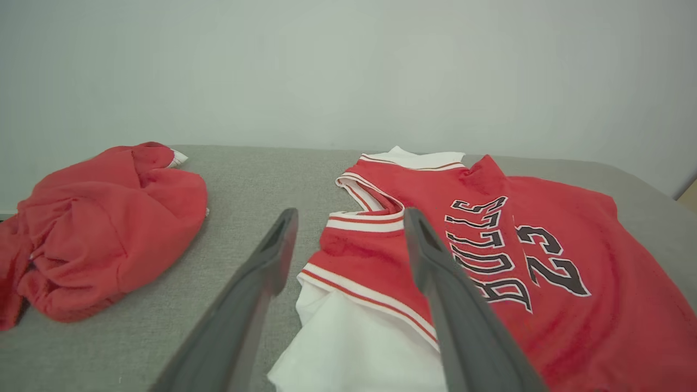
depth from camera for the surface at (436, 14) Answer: 50.2 centimetres.
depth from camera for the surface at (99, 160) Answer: 28.0 centimetres.
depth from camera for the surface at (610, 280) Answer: 26.3 centimetres.
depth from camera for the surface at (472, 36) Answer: 53.2 centimetres.
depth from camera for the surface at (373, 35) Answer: 50.8 centimetres.
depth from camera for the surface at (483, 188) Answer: 35.2 centimetres.
